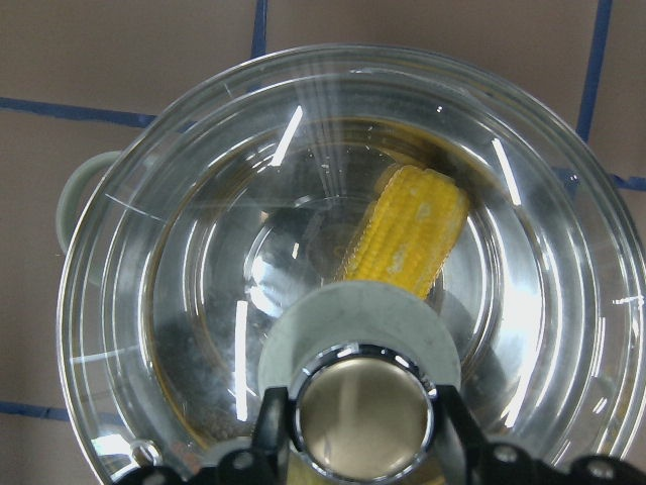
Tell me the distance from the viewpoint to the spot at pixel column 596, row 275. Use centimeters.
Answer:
20.7
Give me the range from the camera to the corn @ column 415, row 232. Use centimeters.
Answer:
25.7
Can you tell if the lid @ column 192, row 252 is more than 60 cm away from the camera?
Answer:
no
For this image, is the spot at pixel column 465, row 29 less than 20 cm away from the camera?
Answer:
no
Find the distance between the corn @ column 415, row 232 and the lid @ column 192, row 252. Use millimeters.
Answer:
123
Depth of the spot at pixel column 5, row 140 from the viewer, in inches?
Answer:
13.6
